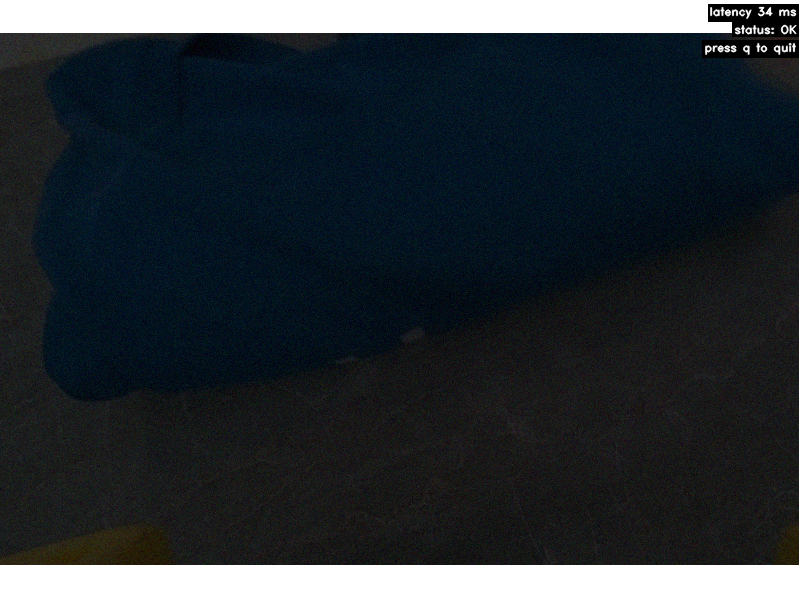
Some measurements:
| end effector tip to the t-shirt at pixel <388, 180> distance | 11 centimeters. |
